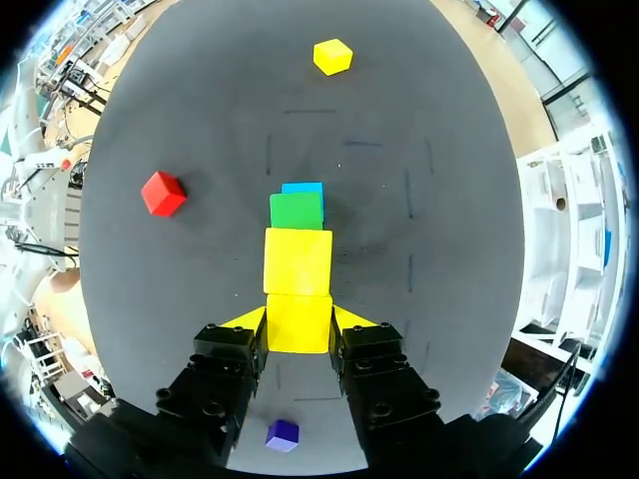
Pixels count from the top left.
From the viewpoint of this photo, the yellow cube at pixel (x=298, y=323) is 9.2 cm away.
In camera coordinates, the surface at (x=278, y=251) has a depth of 9.1 cm.
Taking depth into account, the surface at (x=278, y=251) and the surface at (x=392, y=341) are 6.1 cm apart.
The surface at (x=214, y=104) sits 18.7 cm from the camera.
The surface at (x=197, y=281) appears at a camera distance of 18.3 cm.
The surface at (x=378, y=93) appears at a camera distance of 18.4 cm.
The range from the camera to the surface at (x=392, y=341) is 6.8 cm.
